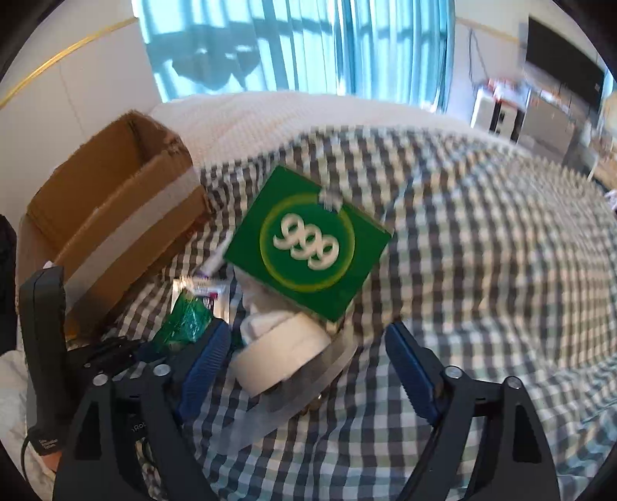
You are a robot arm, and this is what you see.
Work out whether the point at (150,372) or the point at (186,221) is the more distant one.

the point at (186,221)

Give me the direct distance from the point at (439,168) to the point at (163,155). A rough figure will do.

26 centimetres

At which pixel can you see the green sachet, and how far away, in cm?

(185,320), 19 centimetres

